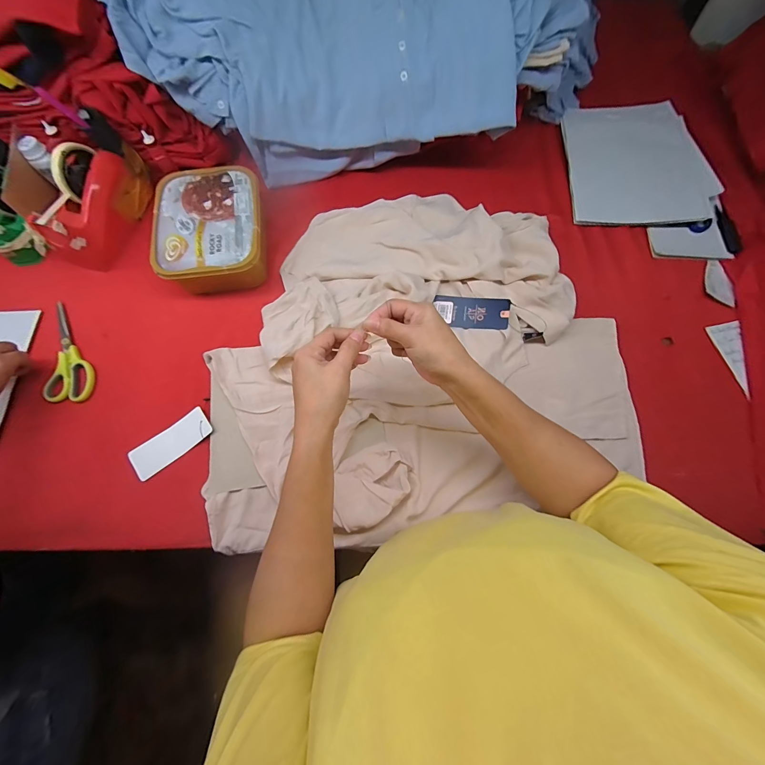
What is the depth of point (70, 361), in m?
0.513
